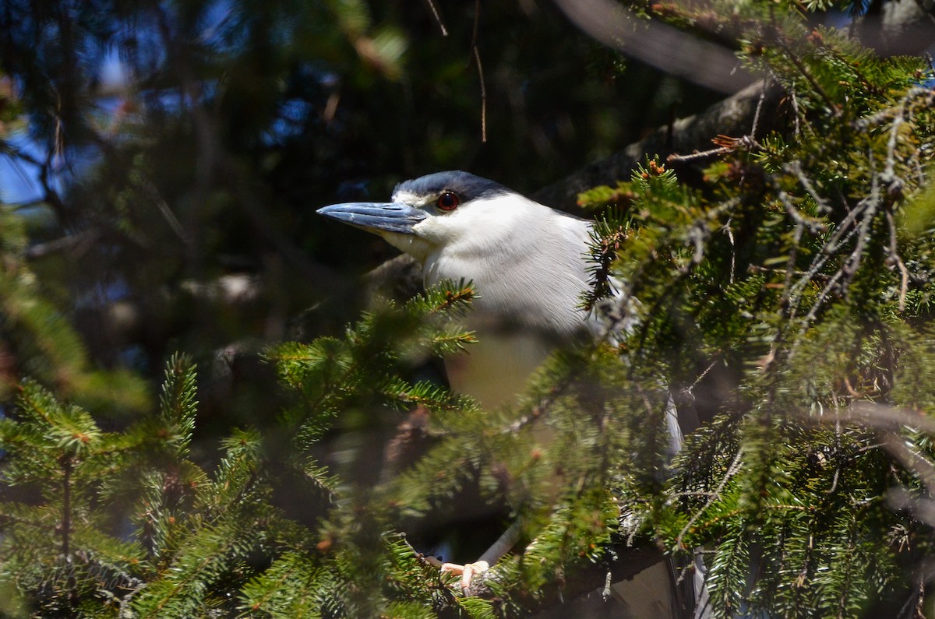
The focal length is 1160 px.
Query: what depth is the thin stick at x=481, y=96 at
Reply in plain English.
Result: Looks like 83.6 cm.
